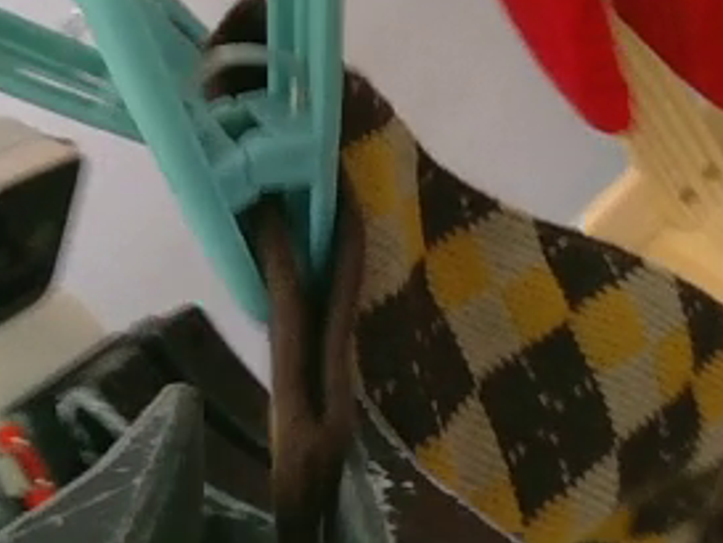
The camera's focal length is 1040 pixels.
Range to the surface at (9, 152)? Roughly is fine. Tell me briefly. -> It's roughly 23 centimetres from the lens.
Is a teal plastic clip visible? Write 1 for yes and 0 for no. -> 1
